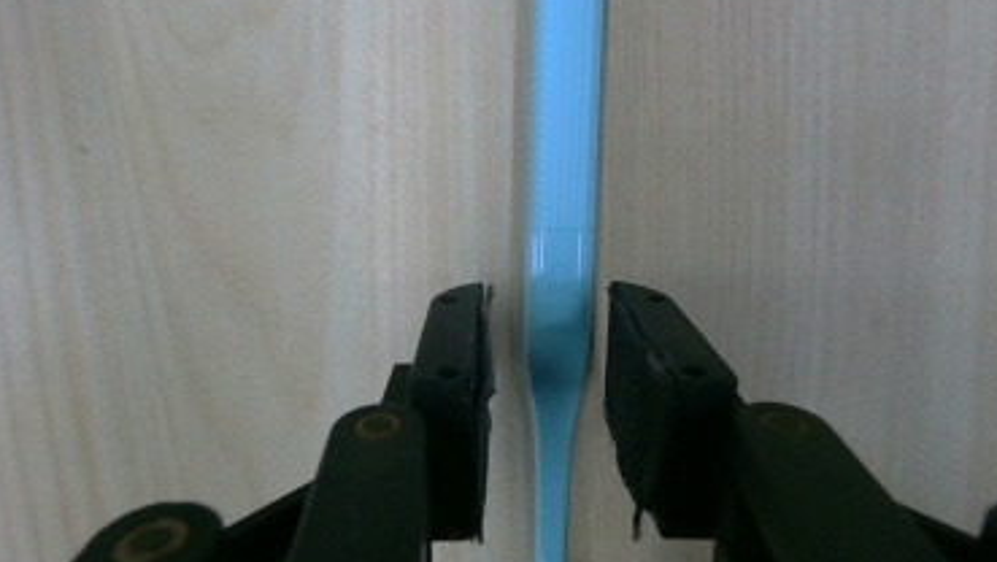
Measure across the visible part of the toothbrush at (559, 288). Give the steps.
Actual span ≈ 1.2 cm
Opposite edges: (526, 287), (591, 290)
Span in pixels = sqrt((591 - 526)^2 + (290 - 287)^2) = 65 px
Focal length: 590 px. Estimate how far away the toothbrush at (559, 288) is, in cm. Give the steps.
Distance = focal length * actual span / span in pixels = 590 * 1.2 / 65 = 10.9 cm
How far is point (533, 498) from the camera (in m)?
0.12
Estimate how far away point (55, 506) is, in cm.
13.1
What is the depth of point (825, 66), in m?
0.11
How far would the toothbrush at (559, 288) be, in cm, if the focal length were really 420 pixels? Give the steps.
Distance = focal length * actual span / span in pixels = 420 * 1.2 / 65 = 7.8 cm
